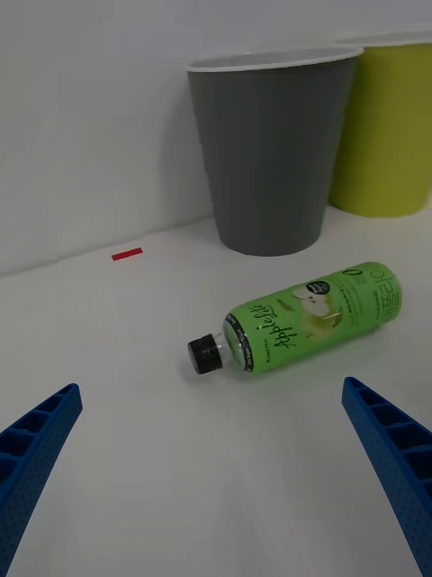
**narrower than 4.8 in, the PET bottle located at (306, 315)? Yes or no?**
Yes.

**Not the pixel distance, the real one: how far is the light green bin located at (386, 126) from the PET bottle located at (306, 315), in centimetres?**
31.4 cm.

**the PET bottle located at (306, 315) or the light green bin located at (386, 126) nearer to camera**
The PET bottle.

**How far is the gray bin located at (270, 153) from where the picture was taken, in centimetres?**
39.4 cm.

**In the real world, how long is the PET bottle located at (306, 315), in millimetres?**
205 mm.

